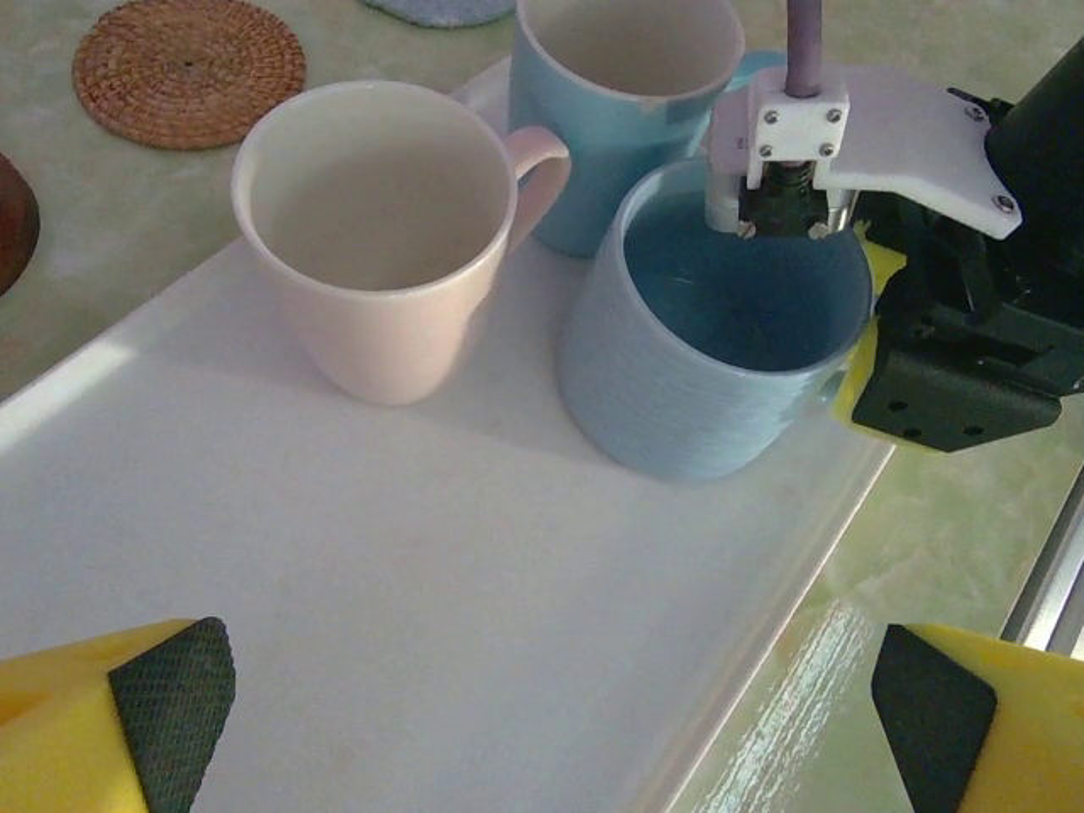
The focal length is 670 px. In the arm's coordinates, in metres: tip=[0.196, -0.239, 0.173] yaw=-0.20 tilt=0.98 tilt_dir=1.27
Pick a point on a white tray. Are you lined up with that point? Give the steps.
White tray: pixel (483, 619)
Going straight down, the gripper lands at: (489, 684)
Gap right in the picture ≈ -0.003 m
Gap up in the picture ≈ 0.022 m
Picture right, in the arm's axes = (cos(yaw), sin(yaw)) = (cos(-0.20), sin(-0.20)) = (0.980, -0.199)
Picture up, in the arm's axes = (-sin(yaw), cos(yaw)) = (0.199, 0.980)
Move = gap right × picture right + gap up × picture up = -0.003 × (0.980, -0.199) + 0.022 × (0.199, 0.980) = (0.001, 0.022) m
Goal = tip + move = (0.196, -0.239) + (0.001, 0.022) = (0.197, -0.217) m
Length of the move = √(0.001² + 0.022²) = 0.022 m
Lined up (within 0.02 m)? 0.022 ≥ 0.02, so no
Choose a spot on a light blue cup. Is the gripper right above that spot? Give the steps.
Light blue cup: pixel (776, 309)
Going straight down, the gripper lands at: (489, 684)
Gap right in the picture ≈ 0.112 m
Gap up in the picture ≈ 0.146 m
Picture right, in the arm's axes = (cos(yaw), sin(yaw)) = (cos(-0.20), sin(-0.20)) = (0.980, -0.199)
Picture up, in the arm's axes = (-sin(yaw), cos(yaw)) = (0.199, 0.980)
Move = gap right × picture right + gap up × picture up = 0.112 × (0.980, -0.199) + 0.146 × (0.199, 0.980) = (0.139, 0.121) m
Goal = tip + move = (0.196, -0.239) + (0.139, 0.121) = (0.335, -0.118) m
Length of the move = √(0.139² + 0.121²) = 0.184 m
Lined up (within 0.02 m)? 0.184 ≥ 0.02, so no
